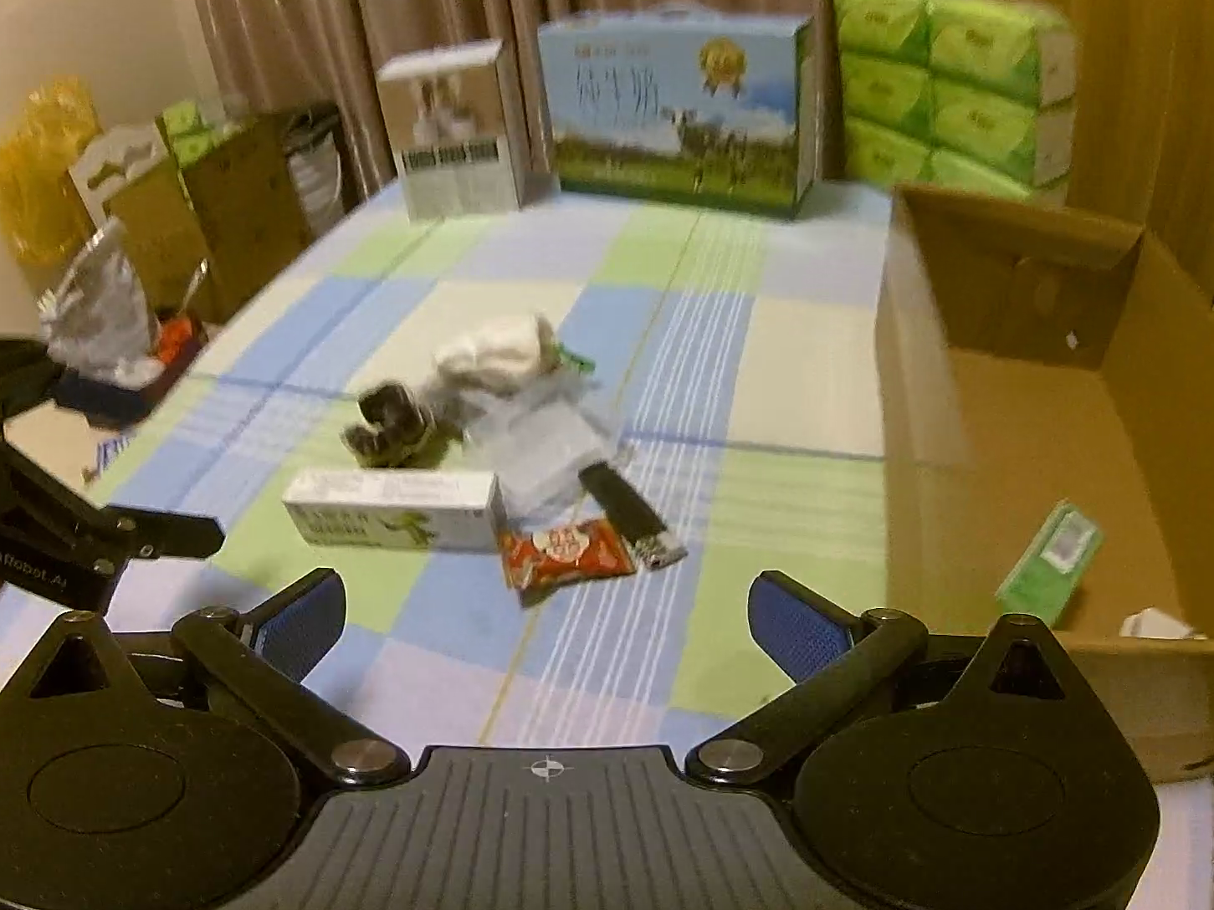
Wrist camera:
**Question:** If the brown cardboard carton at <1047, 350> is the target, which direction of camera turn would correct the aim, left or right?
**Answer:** right

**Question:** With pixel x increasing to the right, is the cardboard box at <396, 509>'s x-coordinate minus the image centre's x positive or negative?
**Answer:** negative

